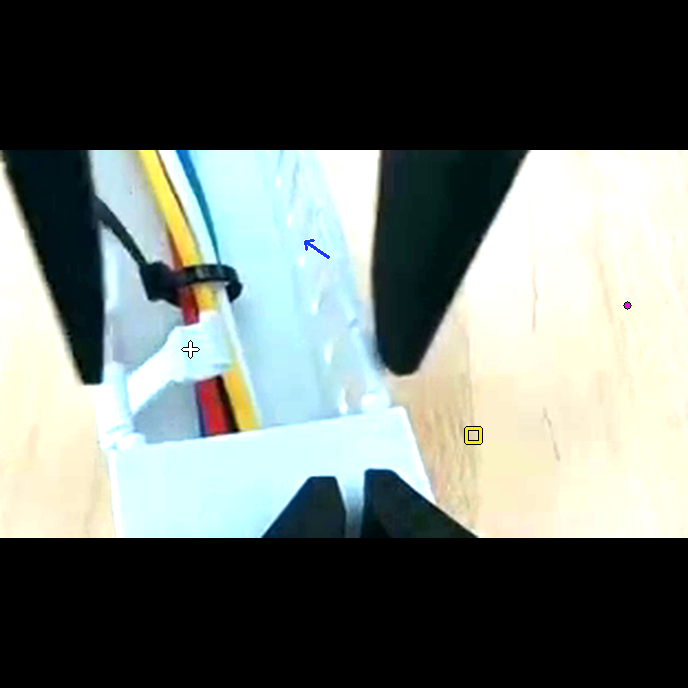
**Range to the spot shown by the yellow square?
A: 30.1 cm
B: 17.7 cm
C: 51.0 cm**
B

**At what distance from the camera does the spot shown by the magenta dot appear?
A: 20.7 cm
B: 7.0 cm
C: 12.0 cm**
A

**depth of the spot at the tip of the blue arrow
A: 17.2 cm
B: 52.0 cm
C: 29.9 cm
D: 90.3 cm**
A

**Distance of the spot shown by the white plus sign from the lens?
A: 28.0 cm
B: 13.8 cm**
B

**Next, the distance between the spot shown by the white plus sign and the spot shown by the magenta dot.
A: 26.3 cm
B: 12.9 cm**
B

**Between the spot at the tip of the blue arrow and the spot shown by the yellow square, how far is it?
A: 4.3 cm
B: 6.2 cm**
B

